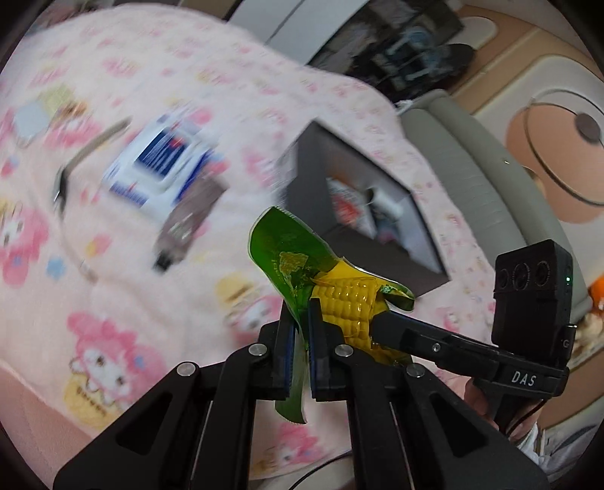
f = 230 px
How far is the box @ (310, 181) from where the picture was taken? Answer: Around 28.3 centimetres
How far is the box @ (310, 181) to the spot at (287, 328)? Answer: Around 22.1 centimetres
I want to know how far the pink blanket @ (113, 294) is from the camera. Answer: Around 14.6 centimetres
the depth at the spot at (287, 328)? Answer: Around 9.7 centimetres
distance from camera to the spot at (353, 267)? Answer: Around 14.3 centimetres
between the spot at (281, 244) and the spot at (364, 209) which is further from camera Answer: The spot at (364, 209)
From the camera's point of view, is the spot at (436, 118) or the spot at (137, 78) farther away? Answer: The spot at (436, 118)
